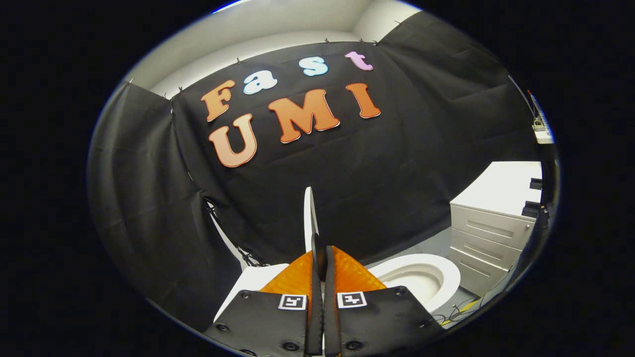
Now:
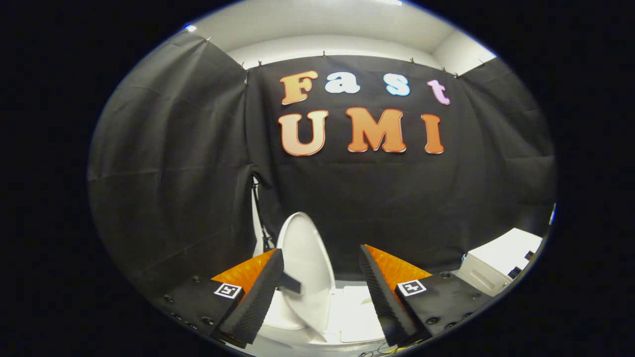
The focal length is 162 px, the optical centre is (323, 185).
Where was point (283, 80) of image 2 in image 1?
[203, 98]
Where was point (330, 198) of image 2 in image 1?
[284, 196]
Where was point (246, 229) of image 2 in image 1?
[222, 252]
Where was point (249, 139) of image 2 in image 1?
[191, 165]
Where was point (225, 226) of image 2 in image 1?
[202, 254]
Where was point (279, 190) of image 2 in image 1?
[236, 204]
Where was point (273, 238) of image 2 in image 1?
[252, 255]
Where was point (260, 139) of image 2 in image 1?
[200, 161]
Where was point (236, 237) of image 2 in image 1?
[217, 262]
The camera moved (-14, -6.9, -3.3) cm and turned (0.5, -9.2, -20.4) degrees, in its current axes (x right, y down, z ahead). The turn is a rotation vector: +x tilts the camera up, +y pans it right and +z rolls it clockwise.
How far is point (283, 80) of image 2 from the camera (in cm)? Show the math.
Same point in image 1: (203, 98)
Lens distortion: too large to triangulate
Depth ≈ 91.1 cm
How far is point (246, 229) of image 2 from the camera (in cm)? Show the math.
Same point in image 1: (222, 252)
Lens distortion: too large to triangulate
Depth ≈ 101.7 cm
